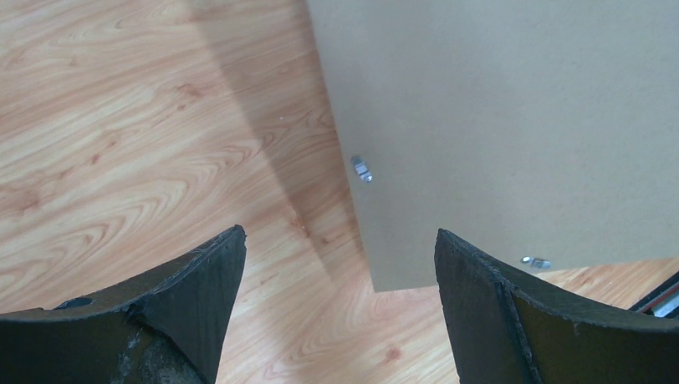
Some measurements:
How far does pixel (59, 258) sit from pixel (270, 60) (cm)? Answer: 28.5 cm
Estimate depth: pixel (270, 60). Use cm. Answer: 39.6 cm
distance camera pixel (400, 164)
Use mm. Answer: 251 mm
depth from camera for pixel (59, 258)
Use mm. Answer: 338 mm
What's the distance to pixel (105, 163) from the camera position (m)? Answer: 0.354 m
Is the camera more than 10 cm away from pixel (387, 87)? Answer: yes
